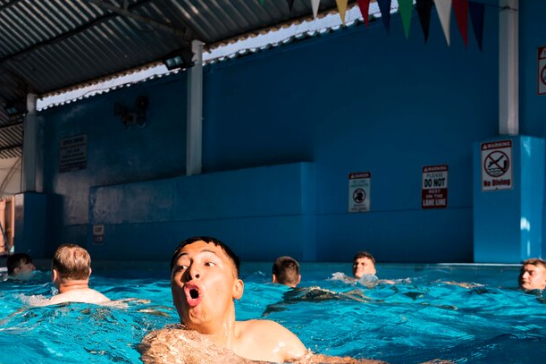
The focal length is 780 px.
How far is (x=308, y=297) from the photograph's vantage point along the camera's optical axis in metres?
6.84

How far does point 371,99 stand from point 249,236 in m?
3.17

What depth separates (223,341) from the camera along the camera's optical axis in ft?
10.3

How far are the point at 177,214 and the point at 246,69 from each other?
9.99 feet

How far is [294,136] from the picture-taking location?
535 inches

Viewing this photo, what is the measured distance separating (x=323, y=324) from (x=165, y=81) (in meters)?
10.9

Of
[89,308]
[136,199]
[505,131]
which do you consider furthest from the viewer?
[136,199]

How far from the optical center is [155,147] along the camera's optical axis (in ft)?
53.3

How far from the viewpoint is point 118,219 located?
16.6m

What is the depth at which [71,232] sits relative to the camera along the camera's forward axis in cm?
1852

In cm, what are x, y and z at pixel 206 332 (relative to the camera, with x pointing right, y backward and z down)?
(-26, -310, 60)

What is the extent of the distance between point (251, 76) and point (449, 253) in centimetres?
513

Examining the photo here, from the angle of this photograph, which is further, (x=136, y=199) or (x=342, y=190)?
(x=136, y=199)

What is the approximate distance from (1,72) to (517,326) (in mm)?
15755

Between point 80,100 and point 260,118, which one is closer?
point 260,118

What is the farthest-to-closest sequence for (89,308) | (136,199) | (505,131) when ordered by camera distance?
(136,199)
(505,131)
(89,308)

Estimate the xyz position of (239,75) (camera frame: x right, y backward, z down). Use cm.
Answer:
(-63, -1451, -196)

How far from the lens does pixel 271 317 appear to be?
20.5ft

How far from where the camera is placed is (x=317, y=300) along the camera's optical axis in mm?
6706

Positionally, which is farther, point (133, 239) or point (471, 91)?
point (133, 239)

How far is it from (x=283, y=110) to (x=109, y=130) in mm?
5369

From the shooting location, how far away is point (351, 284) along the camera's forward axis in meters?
8.74

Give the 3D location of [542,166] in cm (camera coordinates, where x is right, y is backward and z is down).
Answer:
(342, -1023, -19)
